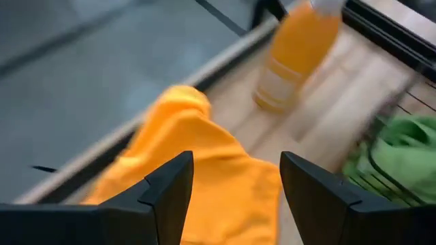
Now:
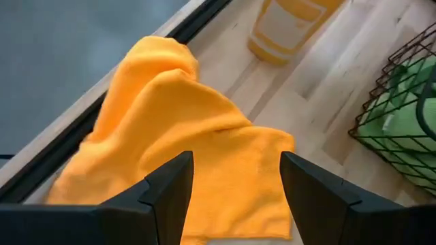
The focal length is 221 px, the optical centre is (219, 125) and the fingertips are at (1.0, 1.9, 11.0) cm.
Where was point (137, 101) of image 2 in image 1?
[164, 130]
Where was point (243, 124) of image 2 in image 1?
[242, 155]
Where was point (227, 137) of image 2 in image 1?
[228, 164]
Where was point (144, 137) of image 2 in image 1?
[164, 157]
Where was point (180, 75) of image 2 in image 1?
[197, 114]
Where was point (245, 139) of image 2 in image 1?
[242, 167]
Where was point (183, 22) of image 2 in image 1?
[203, 77]
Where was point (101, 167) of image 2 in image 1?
[131, 176]
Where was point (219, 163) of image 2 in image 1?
[219, 184]
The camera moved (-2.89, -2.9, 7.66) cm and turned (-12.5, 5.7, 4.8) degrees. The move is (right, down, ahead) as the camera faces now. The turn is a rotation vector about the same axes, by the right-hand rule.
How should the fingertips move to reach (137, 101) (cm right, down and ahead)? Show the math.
Match in image 1: (164, 130)
Lens distortion: small
Without the rotation = (164, 130) rotated by (12.5, -5.7, -4.8) degrees = (137, 86)
Parallax in y = 86 − 101 = -15 px
Pixels from centre = 86 − 125 = -39 px
Depth = (focal length × move down − pixels from centre × move ahead) / parallax = (221 × (-2.9) − (-39) × 7.66) / (-15) = (-640.9 − (-298.74)) / (-15) = -342.16 / (-15) = 22.8 cm
Right of the camera = (x − centre x) × depth / focal length = (137 − 219) × 22.8 / 221 = -8.5 cm
Down from the camera = (y − centre y) × depth / focal length = (101 − 125) × 22.8 / 221 = -2.5 cm
Offset = (right, down, depth) − fingertips = (-8.5, -2.5, 22.8) − (1.0, 1.9, 11.0) = (-9.5, -4.4, 11.8) cm
Would closing now pinch that exact spot? no
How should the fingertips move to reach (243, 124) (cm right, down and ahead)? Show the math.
Match in image 1: (242, 155)
Lens distortion: small
Without the rotation = (242, 155) rotated by (12.5, -5.7, -4.8) degrees = (220, 105)
Parallax in x = 220 − 243 = -23 px
Pixels from centre = 220 − 219 = 1 px
Depth = (focal length × move right − pixels from centre × move ahead) / parallax = (221 × (-2.89) − 1 × 7.66) / (-23) = (-638.69 − 7.66) / (-23) = -646.35 / (-23) = 28.1 cm
Right of the camera = (x − centre x) × depth / focal length = (243 − 219) × 28.1 / 221 = 3.1 cm
Down from the camera = (y − centre y) × depth / focal length = (124 − 125) × 28.1 / 221 = -0.1 cm
Offset = (right, down, depth) − fingertips = (3.1, -0.1, 28.1) − (1.0, 1.9, 11.0) = (2.1, -2.0, 17.1) cm
Would closing now pinch that exact spot? no
